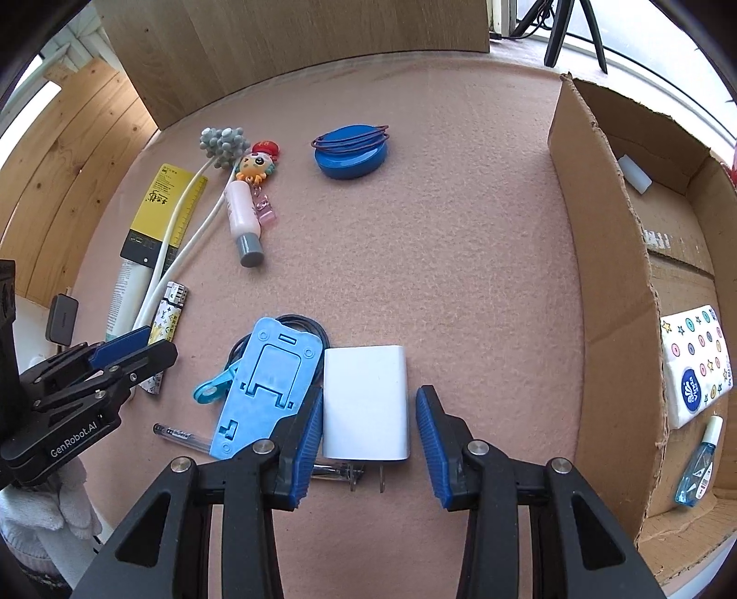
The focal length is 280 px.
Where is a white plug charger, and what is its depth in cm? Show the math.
Pixel: (365, 403)
Edges: (324, 403), (408, 403)
Apparent size = 408 - 324 = 84 px
Real size ~ 3.3 cm
Depth = focal length * real size / apparent size = 280 * 3.3 / 84 = 11.0 cm
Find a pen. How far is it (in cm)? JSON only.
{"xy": [182, 436], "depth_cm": 13.7}
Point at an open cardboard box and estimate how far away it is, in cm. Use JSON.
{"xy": [599, 295], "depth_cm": 9.6}
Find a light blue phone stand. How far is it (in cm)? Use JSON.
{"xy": [263, 387], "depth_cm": 12.5}
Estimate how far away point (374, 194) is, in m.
0.16
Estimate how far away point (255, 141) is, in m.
0.21
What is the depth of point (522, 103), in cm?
16.6
